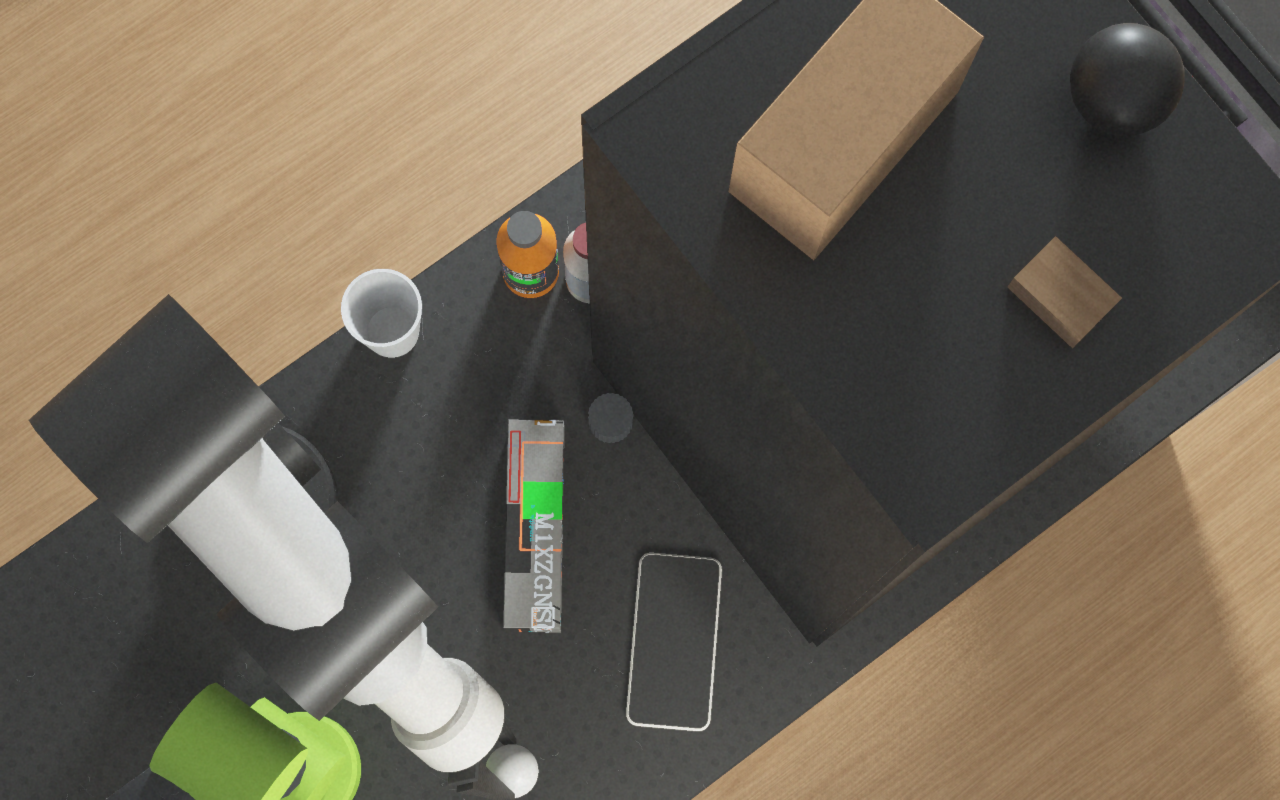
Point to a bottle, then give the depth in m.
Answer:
[528, 254], 1.753 m

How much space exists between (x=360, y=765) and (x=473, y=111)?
1264mm

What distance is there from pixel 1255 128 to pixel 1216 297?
255 millimetres

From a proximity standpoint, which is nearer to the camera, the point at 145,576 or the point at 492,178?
the point at 145,576

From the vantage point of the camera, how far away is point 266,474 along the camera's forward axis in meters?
1.289

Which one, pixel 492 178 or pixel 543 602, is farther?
pixel 492 178

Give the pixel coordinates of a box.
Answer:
(534, 526)

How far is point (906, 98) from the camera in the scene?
1.136 meters

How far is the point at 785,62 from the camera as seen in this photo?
1235 mm

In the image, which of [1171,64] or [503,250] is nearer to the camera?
[1171,64]

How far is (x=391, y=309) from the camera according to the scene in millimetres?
1854

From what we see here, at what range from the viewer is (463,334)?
1.855 metres

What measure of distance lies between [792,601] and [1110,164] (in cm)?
61.3

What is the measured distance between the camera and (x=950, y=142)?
1.225 meters

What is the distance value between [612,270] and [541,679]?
1.589 ft

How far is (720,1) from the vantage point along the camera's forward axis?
2.840m

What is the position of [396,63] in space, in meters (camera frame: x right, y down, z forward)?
(-0.341, -0.472, 2.814)

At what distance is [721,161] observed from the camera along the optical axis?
122.1 centimetres

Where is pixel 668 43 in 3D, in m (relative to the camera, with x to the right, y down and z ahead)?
(0.040, -0.502, 2.826)
